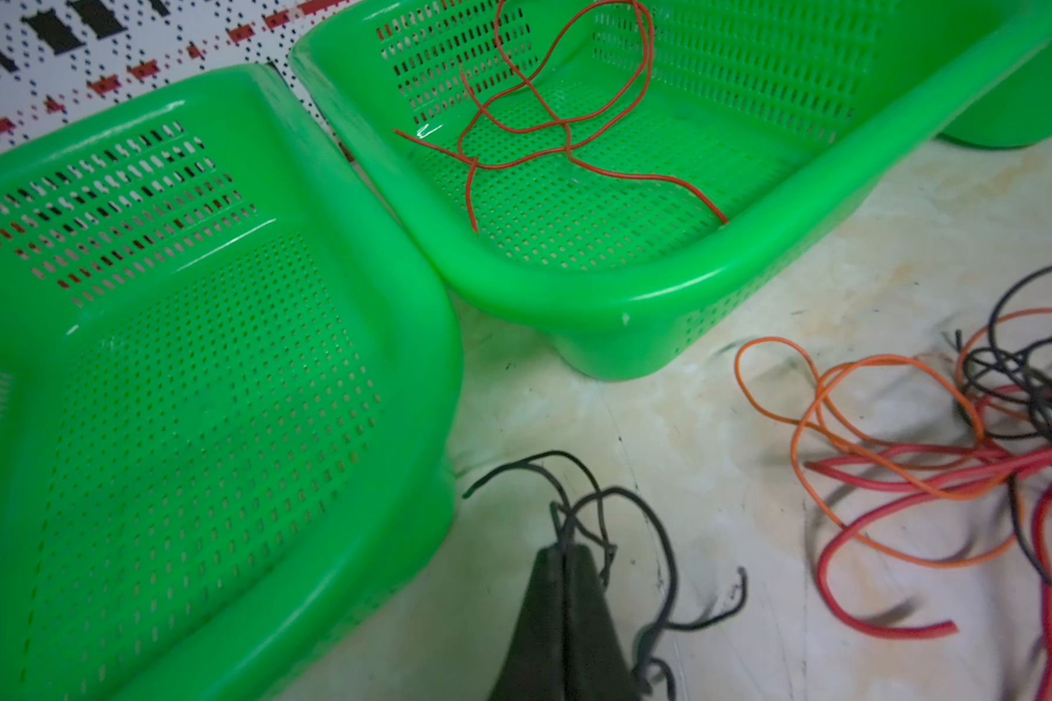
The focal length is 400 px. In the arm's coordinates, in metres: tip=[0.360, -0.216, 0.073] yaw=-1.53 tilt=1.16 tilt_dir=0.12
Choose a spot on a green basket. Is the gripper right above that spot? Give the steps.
Green basket: at (227, 349)
Where the gripper would land: (590, 613)
Offset right in the image ≈ -0.224 m
Offset up in the image ≈ 0.139 m
Image right, in the arm's axes = (cos(yaw), sin(yaw)) = (cos(-1.53), sin(-1.53)) = (0.041, -0.999)
Image up, in the arm's axes = (-sin(yaw), cos(yaw)) = (0.999, 0.041)
Move = offset right × image right + offset up × image up = -0.224 × (0.041, -0.999) + 0.139 × (0.999, 0.041) = (0.130, 0.229) m
Target = tip + move = (0.360, -0.216) + (0.130, 0.229) = (0.490, 0.013) m
Distance to move = √(0.130² + 0.229²) = 0.263 m
Lined up (within 0.02 m)? 0.263 ≥ 0.02, so no
